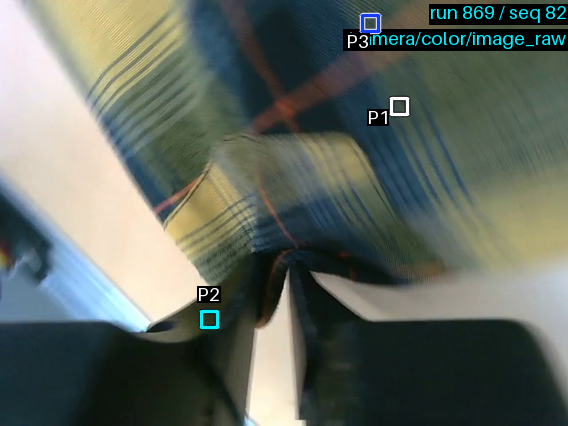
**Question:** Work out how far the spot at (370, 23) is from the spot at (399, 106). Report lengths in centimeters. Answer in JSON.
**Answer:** {"value_cm": 2.6}

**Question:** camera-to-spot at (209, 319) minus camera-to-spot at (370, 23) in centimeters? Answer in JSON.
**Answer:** {"value_cm": -2.5}

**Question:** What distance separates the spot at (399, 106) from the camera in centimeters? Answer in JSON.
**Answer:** {"value_cm": 11.3}

